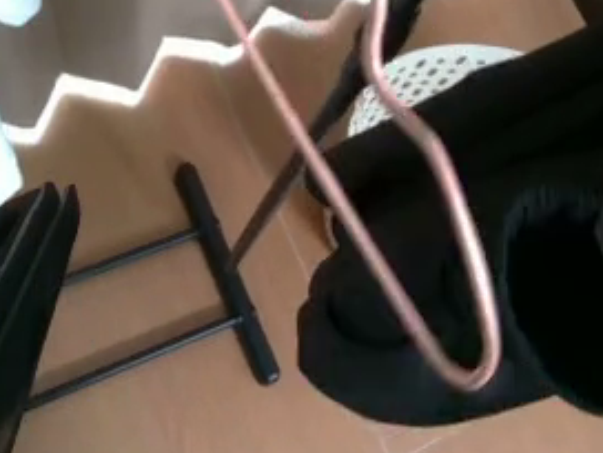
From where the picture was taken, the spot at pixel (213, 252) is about 1.2 metres away.
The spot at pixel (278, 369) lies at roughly 1.2 metres from the camera.
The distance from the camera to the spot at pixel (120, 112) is 1.3 metres.
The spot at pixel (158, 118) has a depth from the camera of 1.3 metres.
